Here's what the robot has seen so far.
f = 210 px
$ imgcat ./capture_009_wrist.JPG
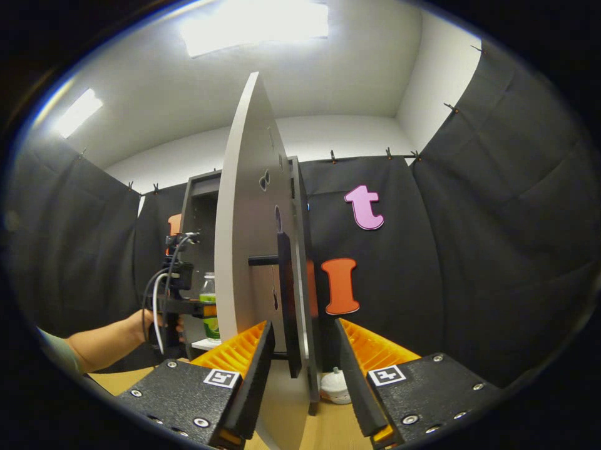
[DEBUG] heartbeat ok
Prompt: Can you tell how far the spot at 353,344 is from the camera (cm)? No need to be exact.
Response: ~9 centimetres

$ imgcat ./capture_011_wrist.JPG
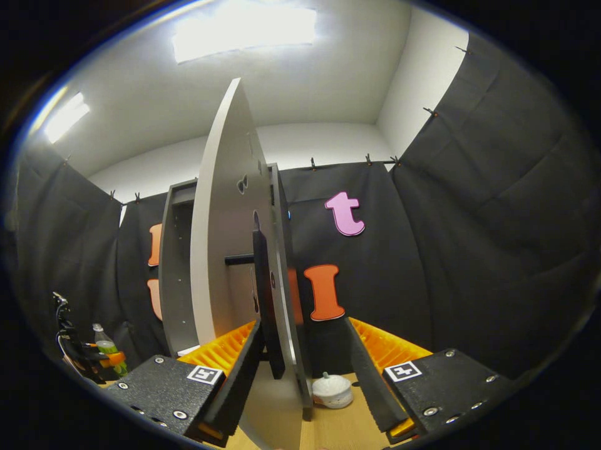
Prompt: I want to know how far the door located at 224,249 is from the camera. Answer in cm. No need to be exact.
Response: ~13 centimetres

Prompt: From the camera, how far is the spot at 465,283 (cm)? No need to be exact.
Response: ~46 centimetres

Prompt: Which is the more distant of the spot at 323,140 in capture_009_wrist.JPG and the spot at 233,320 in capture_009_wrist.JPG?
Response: the spot at 323,140 in capture_009_wrist.JPG

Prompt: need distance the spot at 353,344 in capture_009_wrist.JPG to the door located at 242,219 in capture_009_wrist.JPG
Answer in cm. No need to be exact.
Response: ~11 centimetres

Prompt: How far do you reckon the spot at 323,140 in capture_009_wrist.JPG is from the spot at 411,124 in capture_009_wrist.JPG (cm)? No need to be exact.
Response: ~83 centimetres

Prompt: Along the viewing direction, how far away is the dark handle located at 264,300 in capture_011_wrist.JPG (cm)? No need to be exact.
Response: ~12 centimetres

